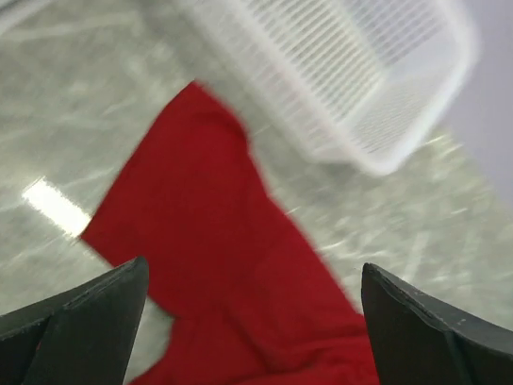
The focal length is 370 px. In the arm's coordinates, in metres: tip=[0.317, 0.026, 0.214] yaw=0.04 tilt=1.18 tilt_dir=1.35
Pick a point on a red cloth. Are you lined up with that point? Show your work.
Red cloth: at (266, 367)
Where the gripper would land if lowered straight down: (141, 288)
Error right in the image ≈ 0.124 m
Error up in the image ≈ -0.071 m
Image right, in the arm's axes = (cos(yaw), sin(yaw)) = (cos(0.04), sin(0.04)) = (0.999, 0.040)
Image up, in the arm's axes = (-sin(yaw), cos(yaw)) = (-0.040, 0.999)
Move = error right × image right + error up × image up = 0.124 × (0.999, 0.040) + (-0.071) × (-0.040, 0.999) = (0.127, -0.066) m
Target = tip + move = (0.317, 0.026) + (0.127, -0.066) = (0.444, -0.040) m
Length of the move = √(0.127² + (-0.066)²) = 0.143 m
Lined up (within 0.02 m)? 0.143 ≥ 0.02, so no
